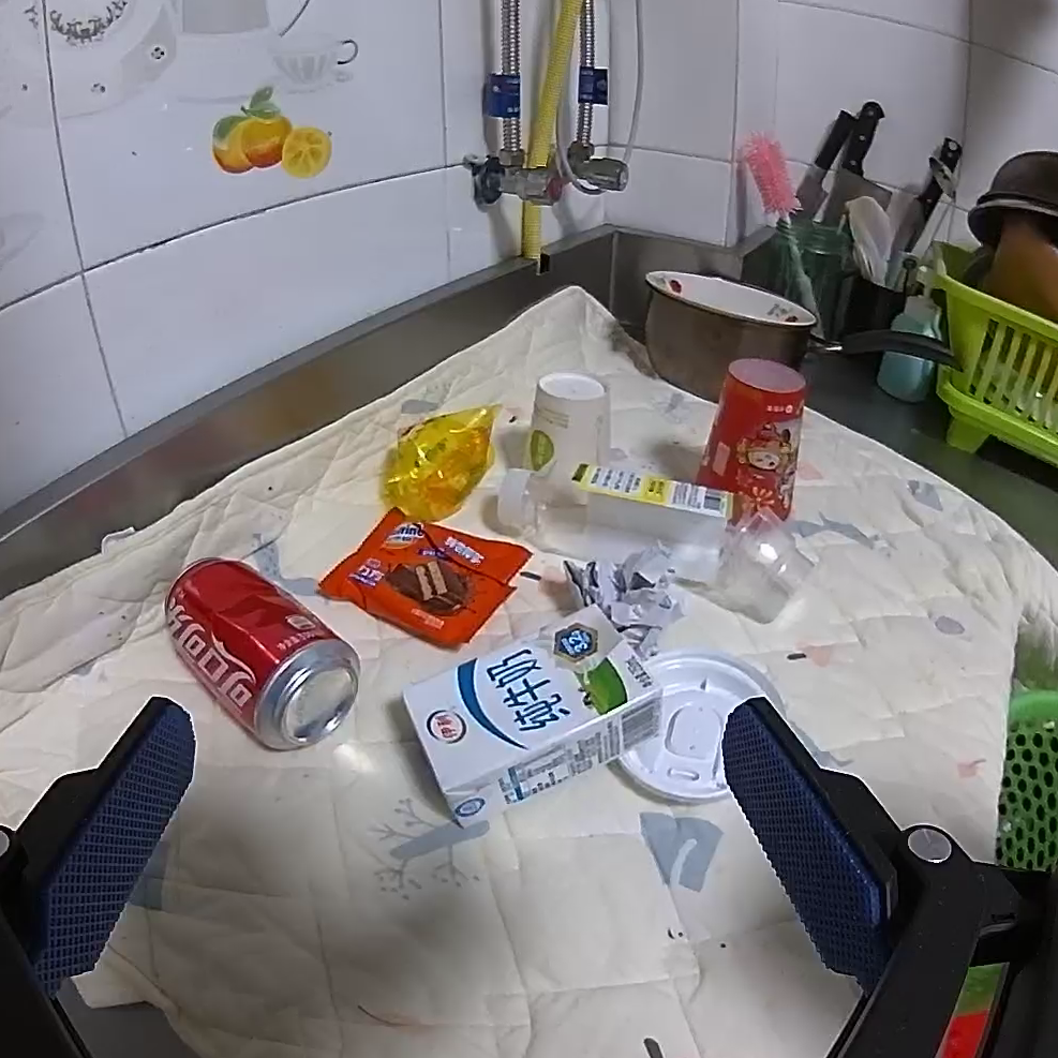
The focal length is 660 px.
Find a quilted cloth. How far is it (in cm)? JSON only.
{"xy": [574, 1003], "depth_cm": 21.7}
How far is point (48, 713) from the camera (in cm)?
31.8
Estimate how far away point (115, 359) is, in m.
0.346
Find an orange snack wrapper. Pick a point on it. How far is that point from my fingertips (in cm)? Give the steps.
Where the fingertips would meet: pixel (457, 690), depth ≈ 13.1 cm
Orange snack wrapper: pixel (437, 582), depth ≈ 39.7 cm
Ahead = object depth - fingertip depth = 39.7 - 13.1 = 26.6 cm
Right of the fingertips ≈ -1.2 cm
Down from the fingertips ≈ 0.4 cm
Total distance = √(ahead² + right² + down²) = √(26.6² + (-1.2)² + 0.4²) = 26.6 cm
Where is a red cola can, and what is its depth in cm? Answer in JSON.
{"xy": [282, 674], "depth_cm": 29.2}
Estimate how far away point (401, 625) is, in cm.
39.8
